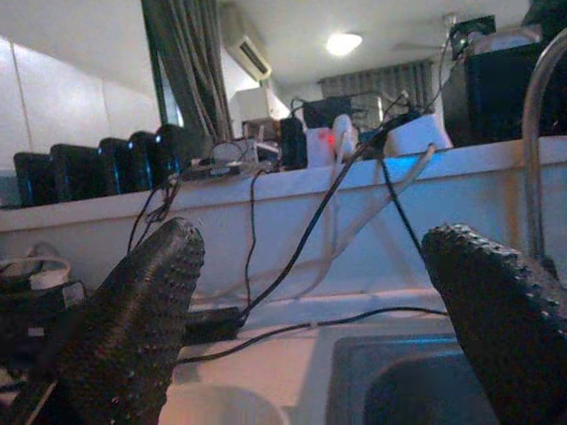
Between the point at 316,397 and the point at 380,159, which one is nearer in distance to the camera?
the point at 316,397

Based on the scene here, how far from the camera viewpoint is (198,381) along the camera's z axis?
0.433 metres

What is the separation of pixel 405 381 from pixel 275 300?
0.224 meters

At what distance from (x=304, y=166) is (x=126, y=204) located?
29.6 cm

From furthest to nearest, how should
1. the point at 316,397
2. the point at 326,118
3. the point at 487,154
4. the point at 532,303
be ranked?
the point at 326,118
the point at 487,154
the point at 316,397
the point at 532,303

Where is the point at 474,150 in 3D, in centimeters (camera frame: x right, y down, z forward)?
(24.9, -8.3, 47.4)

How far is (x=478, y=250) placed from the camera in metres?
0.077

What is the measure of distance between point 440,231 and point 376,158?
41.6cm

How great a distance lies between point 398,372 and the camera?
0.416m

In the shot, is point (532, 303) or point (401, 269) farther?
point (401, 269)

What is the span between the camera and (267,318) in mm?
555

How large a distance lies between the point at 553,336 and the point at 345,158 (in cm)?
47.5

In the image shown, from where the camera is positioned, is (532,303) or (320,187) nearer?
(532,303)

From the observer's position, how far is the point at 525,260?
0.070 m

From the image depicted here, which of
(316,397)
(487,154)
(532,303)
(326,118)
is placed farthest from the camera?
(326,118)

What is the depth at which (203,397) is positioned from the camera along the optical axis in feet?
0.942

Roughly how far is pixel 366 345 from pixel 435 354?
0.083 m

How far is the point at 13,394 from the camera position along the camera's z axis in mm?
428

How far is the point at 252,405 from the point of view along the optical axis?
0.878 ft

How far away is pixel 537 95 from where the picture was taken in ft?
1.289

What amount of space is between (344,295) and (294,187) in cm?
18.1

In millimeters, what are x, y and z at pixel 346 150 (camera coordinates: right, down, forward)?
(86, -90, 517)

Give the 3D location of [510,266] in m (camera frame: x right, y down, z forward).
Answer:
(0.043, 0.011, 0.069)
